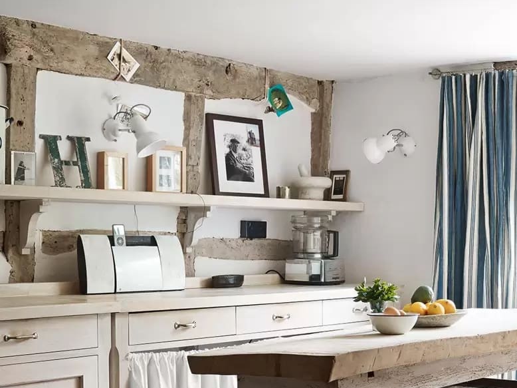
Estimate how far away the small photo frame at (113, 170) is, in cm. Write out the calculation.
Edge pixels: (111, 151), (111, 190)
Actual span ≈ 18.9 cm
Span in pixels = 190 − 151 = 39 px
Focal length ≈ 910 px
Distance from the camera = focal length × actual span ÷ span in pixels = 910 × 18.9 ÷ 39 = 441.0 cm
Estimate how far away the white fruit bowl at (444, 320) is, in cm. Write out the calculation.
Edge pixels: (416, 323), (465, 315)
Actual span ≈ 19.3 cm
Span in pixels = √((465 − 416)² + (323 − 315)²) = 50 px
Distance from the camera = focal length × actual span ÷ span in pixels = 910 × 19.3 ÷ 50 = 351.3 cm
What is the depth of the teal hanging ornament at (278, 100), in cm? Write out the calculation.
Edge pixels: (279, 83), (279, 117)
Actual span ≈ 19.6 cm
Span in pixels = 117 − 83 = 34 px
Distance from the camera = focal length × actual span ÷ span in pixels = 910 × 19.6 ÷ 34 = 524.6 cm
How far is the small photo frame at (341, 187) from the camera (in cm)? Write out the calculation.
Edge pixels: (340, 169), (340, 201)
Actual span ≈ 20.2 cm
Span in pixels = 201 − 169 = 32 px
Distance from the camera = focal length × actual span ÷ span in pixels = 910 × 20.2 ÷ 32 = 574.4 cm
